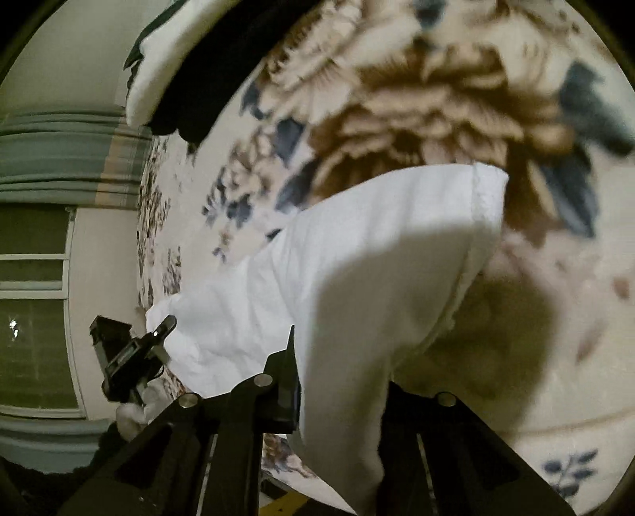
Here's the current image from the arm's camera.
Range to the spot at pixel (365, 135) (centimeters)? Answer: 14.4 cm
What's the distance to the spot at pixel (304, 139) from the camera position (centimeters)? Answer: 18.1 cm
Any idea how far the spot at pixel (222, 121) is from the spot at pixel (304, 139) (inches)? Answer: 8.8 in
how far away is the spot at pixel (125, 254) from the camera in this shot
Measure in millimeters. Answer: 1326 mm
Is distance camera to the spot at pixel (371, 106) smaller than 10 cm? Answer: no
